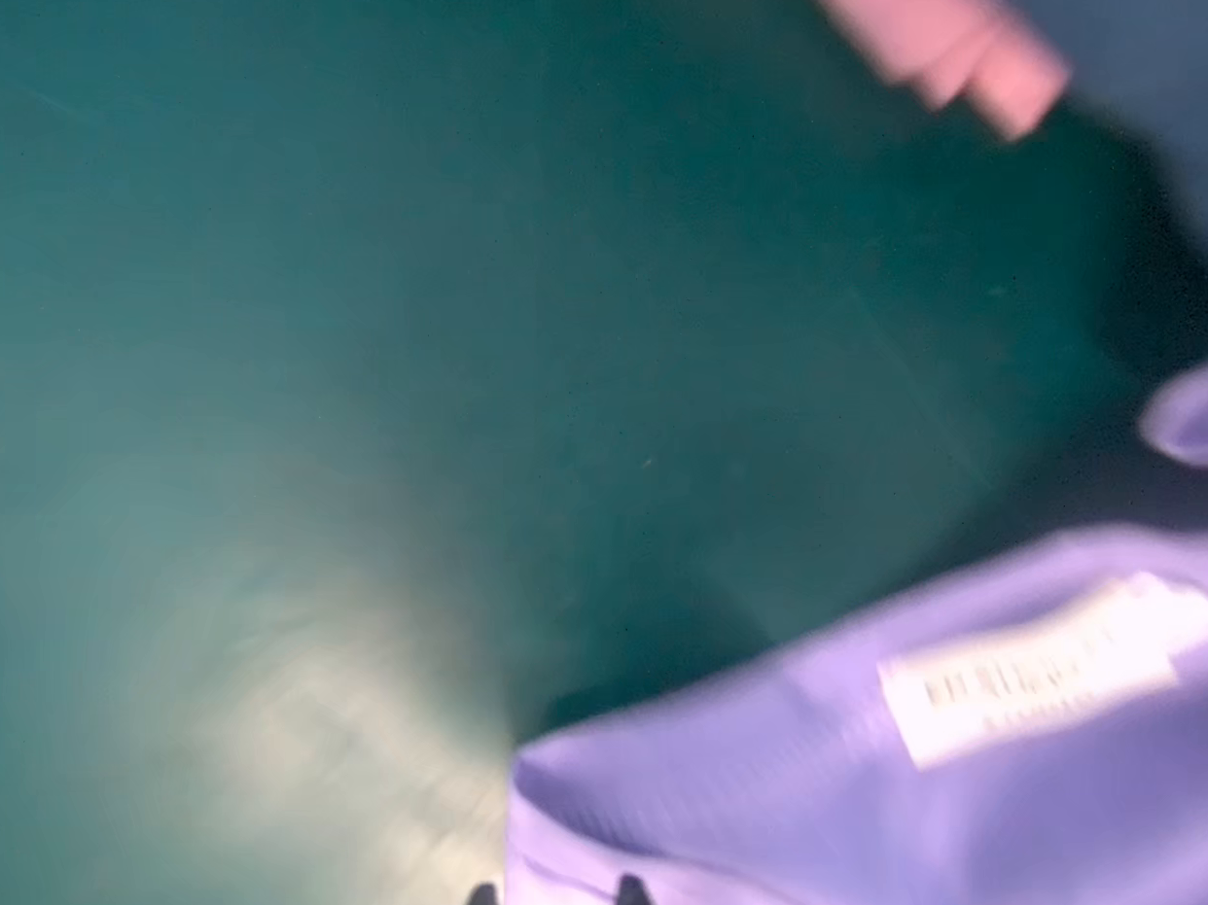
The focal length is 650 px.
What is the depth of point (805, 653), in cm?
12.1
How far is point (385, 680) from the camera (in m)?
0.125
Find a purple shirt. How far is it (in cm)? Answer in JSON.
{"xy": [1100, 810], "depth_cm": 12.2}
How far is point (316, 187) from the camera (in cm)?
11.3
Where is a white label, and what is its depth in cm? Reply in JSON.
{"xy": [1022, 680], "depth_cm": 12.0}
